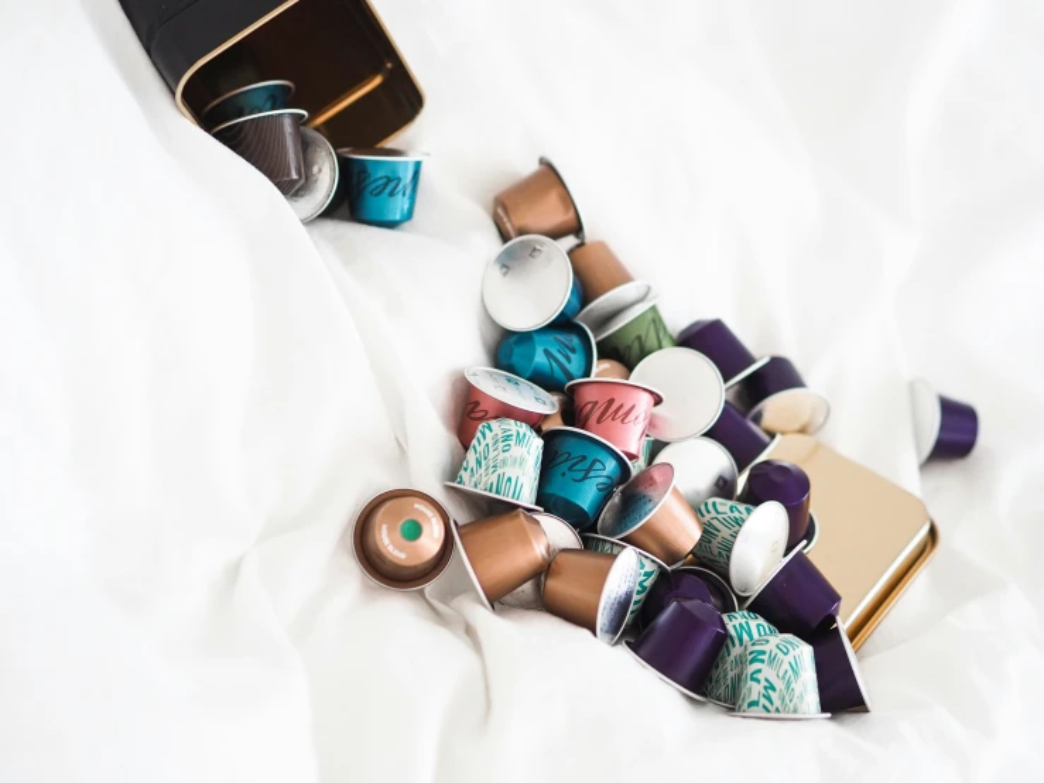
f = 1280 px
Q: the brown coffee capsule seen at (x=403, y=539), width
(in inches)
A: About 1.4 inches.
Q: More than 3 inches wide: is that true of the coffee capsule seen at (x=651, y=516)? Answer yes or no.
A: No.
Q: how far away is the brown coffee capsule seen at (x=403, y=539) from the coffee capsule seen at (x=651, y=516)
(in inches)
A: It's about 3.6 inches.
Q: Could you tell me how long the pink coffee capsule seen at (x=615, y=410) is in the real world, in inches?
A: Roughly 1.4 inches at its longest.
